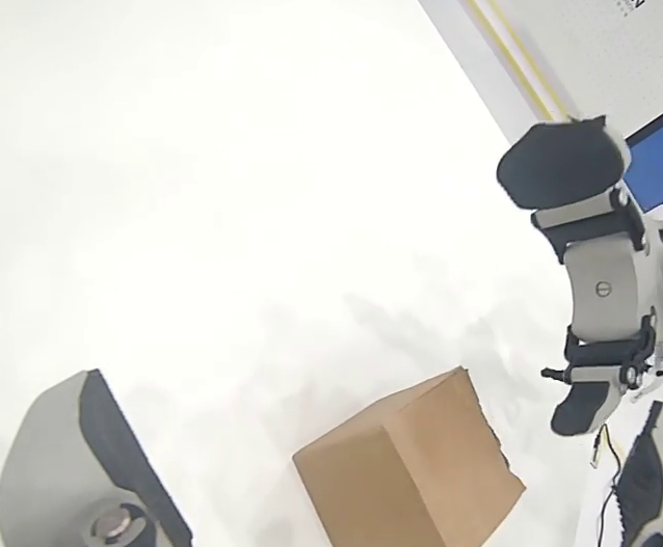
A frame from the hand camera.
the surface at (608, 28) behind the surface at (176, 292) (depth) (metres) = 2.344
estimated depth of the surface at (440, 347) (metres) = 0.404
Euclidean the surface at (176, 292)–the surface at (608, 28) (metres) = 3.055
